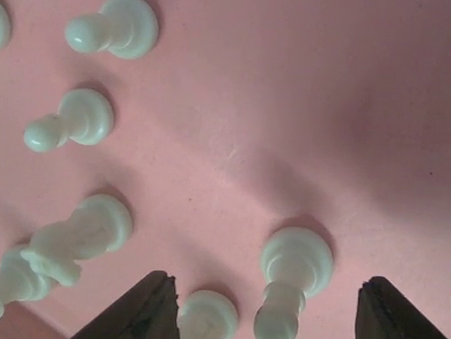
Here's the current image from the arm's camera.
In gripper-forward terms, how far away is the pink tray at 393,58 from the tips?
Looks like 2.9 cm.
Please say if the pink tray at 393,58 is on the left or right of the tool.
Hmm, right.
